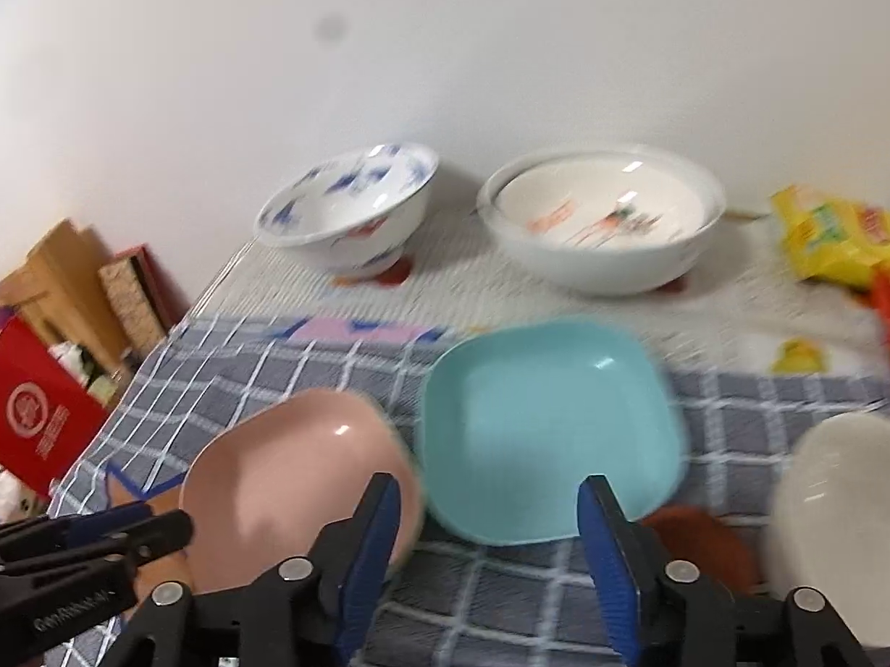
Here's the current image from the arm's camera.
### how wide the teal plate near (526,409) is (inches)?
5.8

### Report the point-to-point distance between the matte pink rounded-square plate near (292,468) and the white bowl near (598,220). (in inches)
13.3

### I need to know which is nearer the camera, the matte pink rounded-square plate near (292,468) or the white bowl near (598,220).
matte pink rounded-square plate

